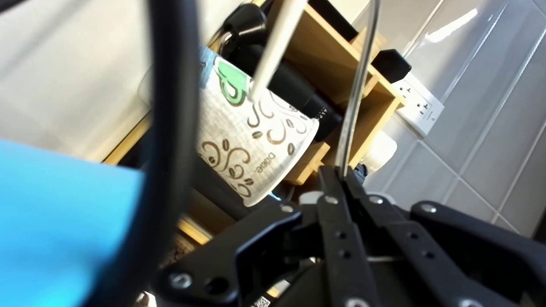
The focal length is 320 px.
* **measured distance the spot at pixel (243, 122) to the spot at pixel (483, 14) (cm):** 60.1
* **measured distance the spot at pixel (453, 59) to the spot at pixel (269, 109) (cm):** 48.4
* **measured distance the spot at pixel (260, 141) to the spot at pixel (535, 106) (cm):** 64.5
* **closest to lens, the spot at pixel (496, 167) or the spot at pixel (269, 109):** spot at pixel (269, 109)
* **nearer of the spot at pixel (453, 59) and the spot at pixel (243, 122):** spot at pixel (243, 122)
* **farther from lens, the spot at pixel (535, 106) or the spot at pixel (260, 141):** spot at pixel (535, 106)
